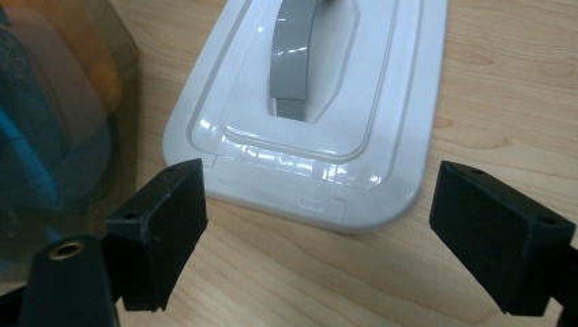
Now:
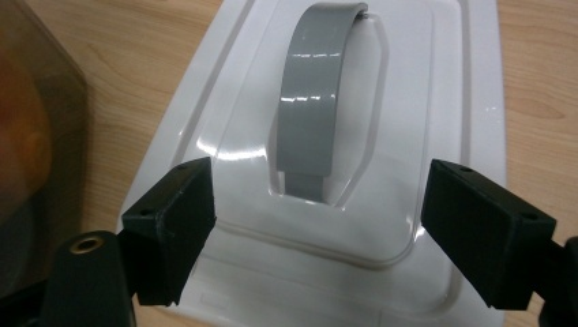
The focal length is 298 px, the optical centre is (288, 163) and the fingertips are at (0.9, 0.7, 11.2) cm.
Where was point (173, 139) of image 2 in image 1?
[199, 85]
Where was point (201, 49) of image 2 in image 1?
[219, 21]
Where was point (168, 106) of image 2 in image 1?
[195, 63]
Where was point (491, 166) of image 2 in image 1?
[426, 97]
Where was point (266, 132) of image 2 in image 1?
[265, 77]
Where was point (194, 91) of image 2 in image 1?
[214, 51]
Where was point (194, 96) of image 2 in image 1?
[214, 54]
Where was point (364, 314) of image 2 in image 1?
[329, 190]
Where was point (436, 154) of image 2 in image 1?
[389, 87]
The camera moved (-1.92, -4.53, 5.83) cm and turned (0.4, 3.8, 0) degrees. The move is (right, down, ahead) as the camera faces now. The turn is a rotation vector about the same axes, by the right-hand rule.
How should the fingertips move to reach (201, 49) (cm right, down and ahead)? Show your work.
In image 1: (219, 21)
Lens distortion: small
Without the rotation = (219, 21) rotated by (-0.4, -3.8, 0) degrees = (198, 21)
Disparity in y = 21 - 49 = -28 px
Pixels from centre = 21 - 163 = -142 px
Depth = (focal length × move down - pixels from centre × move ahead) / disparity = (298 × (-4.53) - (-142) × 5.83) / (-28) = (-1349.94 - (-827.86)) / (-28) = -522.08 / (-28) = 18.6 cm
Right of the camera = (x - centre x) × depth / focal length = (201 - 288) × 18.6 / 298 = -5.4 cm
Down from the camera = (y - centre y) × depth / focal length = (49 - 163) × 18.6 / 298 = -7.1 cm
Offset = (right, down, depth) - fingertips = (-5.4, -7.1, 18.6) - (0.9, 0.7, 11.2) = (-6.3, -7.8, 7.4) cm
Between the fingers? no
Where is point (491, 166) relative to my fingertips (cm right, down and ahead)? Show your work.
In image 1: (426, 97)
Lens distortion: small
Without the rotation = (426, 97) rotated by (-0.4, -3.8, 0) degrees = (402, 101)
Disparity in x = 402 - 491 = -89 px
Pixels from centre = 402 - 288 = 114 px
Depth = (focal length × move right - pixels from centre × move ahead) / disparity = (298 × (-1.92) - 114 × 5.83) / (-89) = (-572.16 - 664.62) / (-89) = -1236.78 / (-89) = 13.9 cm
Right of the camera = (x - centre x) × depth / focal length = (491 - 288) × 13.9 / 298 = 9.5 cm
Down from the camera = (y - centre y) × depth / focal length = (166 - 163) × 13.9 / 298 = 0.1 cm
Offset = (right, down, depth) - fingertips = (9.5, 0.1, 13.9) - (0.9, 0.7, 11.2) = (8.6, -0.6, 2.7) cm
Between the fingers? no
